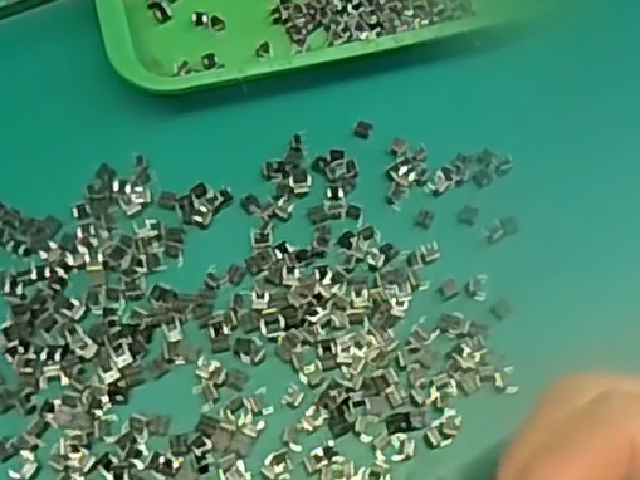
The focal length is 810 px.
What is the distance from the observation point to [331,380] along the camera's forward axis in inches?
11.21

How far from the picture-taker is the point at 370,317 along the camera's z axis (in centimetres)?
29.6

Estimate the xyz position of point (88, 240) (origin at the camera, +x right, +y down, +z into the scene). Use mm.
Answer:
(-85, 0, 303)

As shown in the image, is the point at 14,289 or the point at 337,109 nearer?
the point at 14,289

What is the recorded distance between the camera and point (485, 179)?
325mm

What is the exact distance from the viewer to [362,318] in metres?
0.295

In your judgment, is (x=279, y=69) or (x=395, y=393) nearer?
(x=395, y=393)

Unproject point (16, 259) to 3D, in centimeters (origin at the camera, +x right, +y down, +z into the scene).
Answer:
(-10.9, 0.7, 29.9)

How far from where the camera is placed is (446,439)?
0.278 meters

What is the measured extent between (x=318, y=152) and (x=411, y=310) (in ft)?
0.249

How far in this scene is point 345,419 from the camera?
0.280 metres

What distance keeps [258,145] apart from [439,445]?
13.4 centimetres

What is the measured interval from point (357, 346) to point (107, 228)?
4.04 inches

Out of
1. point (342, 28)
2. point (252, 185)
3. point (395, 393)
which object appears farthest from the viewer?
point (342, 28)

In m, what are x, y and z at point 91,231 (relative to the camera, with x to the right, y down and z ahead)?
(-0.085, -0.003, 0.305)

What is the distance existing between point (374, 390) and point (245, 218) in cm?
8.1

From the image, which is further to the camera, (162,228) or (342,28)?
(342,28)

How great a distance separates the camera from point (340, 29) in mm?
349

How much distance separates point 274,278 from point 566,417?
127 mm

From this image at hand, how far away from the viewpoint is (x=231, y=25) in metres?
0.347

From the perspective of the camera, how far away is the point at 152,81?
12.40 inches

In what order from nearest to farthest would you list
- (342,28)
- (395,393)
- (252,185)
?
(395,393), (252,185), (342,28)

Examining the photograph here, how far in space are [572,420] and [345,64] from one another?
7.10 inches
